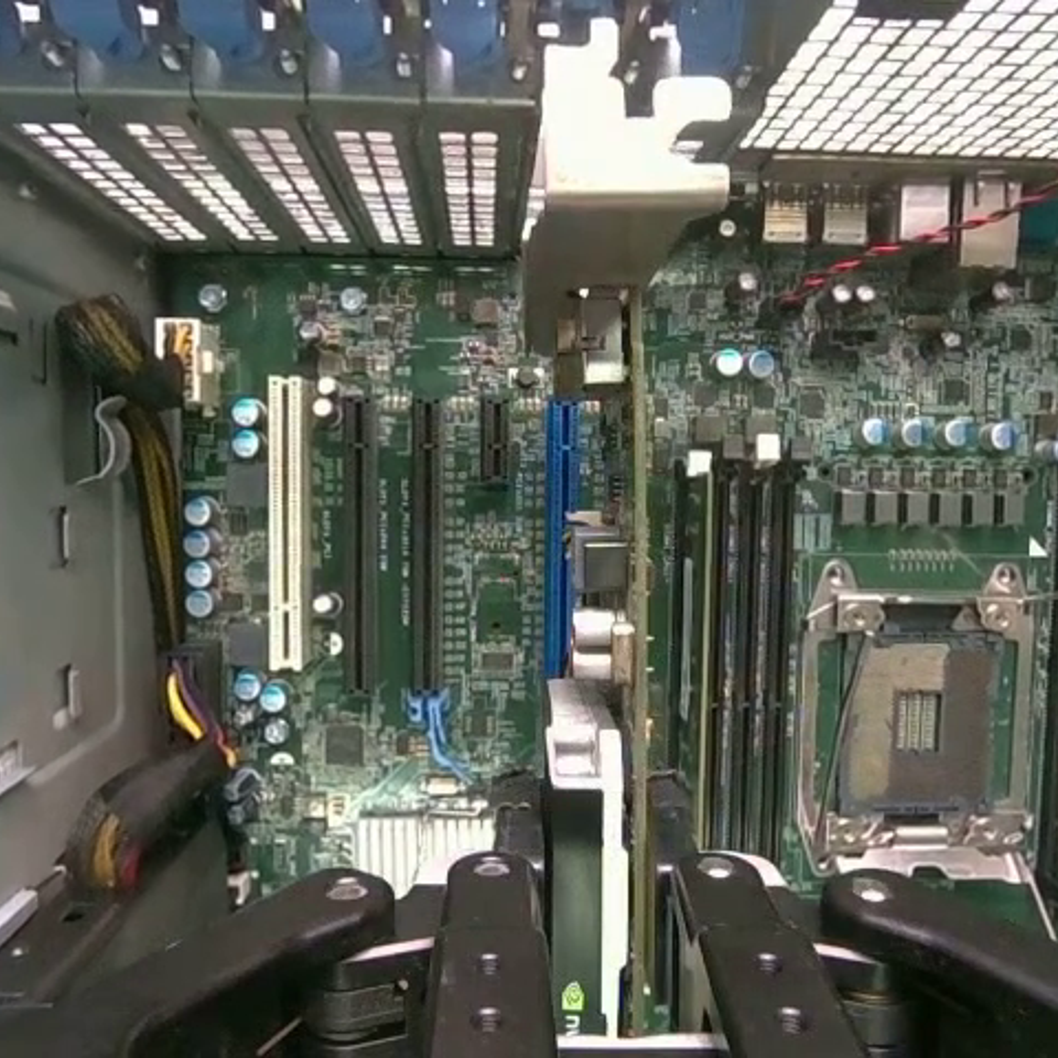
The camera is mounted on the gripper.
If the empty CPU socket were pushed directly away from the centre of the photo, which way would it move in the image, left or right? right
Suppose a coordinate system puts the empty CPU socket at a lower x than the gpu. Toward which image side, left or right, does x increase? left
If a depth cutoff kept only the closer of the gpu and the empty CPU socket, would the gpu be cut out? no
